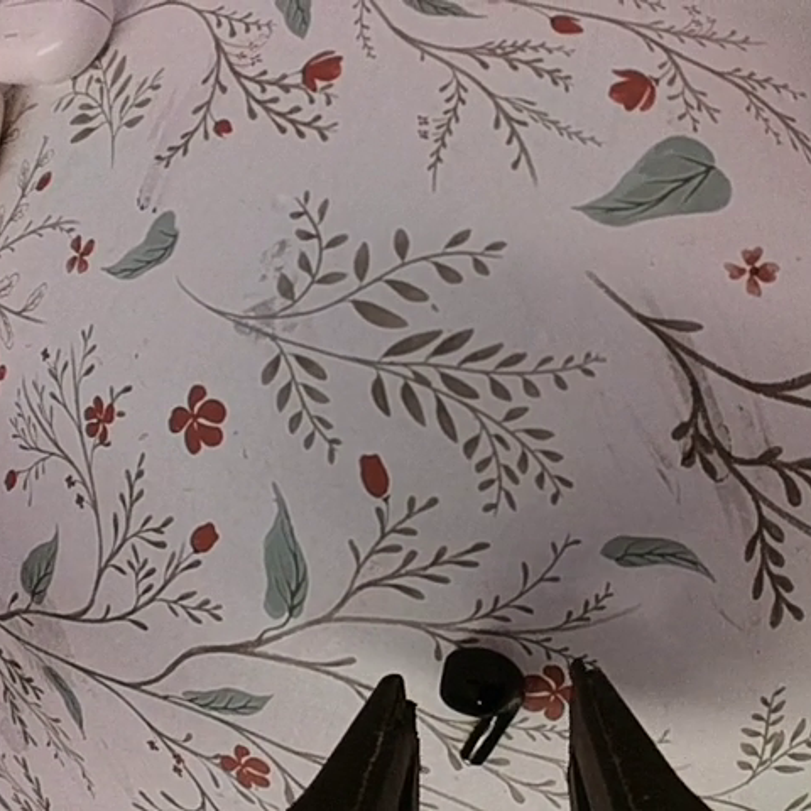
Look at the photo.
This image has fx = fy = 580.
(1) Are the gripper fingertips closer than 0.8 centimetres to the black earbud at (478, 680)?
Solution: no
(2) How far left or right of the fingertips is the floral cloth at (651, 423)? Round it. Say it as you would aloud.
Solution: three centimetres right
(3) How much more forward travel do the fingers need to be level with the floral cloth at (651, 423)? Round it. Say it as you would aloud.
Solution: four centimetres
